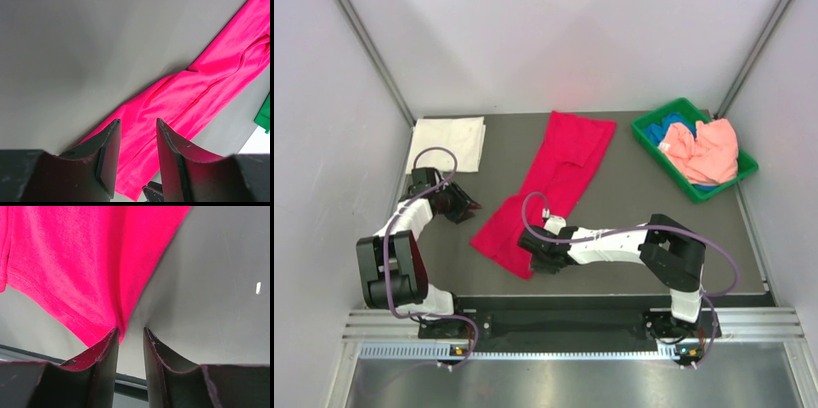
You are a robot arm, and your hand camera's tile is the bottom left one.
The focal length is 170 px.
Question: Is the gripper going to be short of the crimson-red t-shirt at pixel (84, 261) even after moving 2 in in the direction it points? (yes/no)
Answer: No

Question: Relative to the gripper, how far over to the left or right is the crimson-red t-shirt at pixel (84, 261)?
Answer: Left 1.4 in

